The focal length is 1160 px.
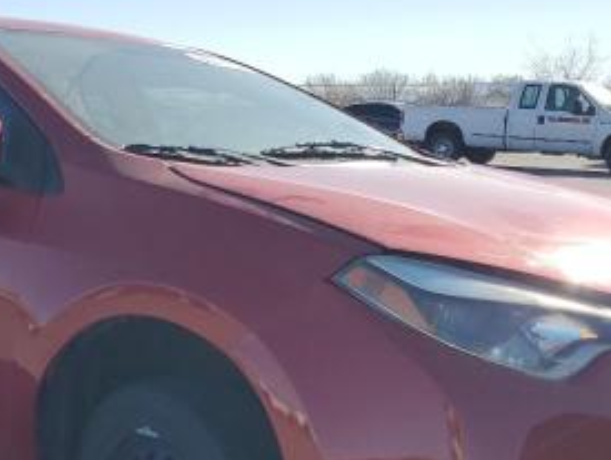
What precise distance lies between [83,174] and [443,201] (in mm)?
927

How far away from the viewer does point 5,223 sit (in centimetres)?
307

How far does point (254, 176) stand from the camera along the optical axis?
2995 mm

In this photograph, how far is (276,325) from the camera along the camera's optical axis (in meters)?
2.52

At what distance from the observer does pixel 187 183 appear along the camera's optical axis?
2.87 meters

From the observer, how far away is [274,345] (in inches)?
98.7

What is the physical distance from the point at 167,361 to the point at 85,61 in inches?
47.7

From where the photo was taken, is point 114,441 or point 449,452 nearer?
point 449,452

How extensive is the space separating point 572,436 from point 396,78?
261ft

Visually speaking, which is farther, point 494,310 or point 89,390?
point 89,390

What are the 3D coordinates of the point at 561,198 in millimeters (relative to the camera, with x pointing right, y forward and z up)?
(711, 3367, 83)

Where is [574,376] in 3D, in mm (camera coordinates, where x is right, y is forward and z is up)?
(546, 2424, -301)

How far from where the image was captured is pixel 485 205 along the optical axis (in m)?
3.06

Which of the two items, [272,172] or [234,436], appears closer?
[234,436]

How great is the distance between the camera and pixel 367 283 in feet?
8.20

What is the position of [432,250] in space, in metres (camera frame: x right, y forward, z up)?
(0.27, 2.56, -0.05)

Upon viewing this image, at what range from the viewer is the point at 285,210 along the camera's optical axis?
8.87 feet

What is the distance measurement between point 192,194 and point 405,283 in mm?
617

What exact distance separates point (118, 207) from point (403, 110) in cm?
2717

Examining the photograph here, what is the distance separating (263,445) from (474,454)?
1.70 feet

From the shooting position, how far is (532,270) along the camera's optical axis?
254 centimetres
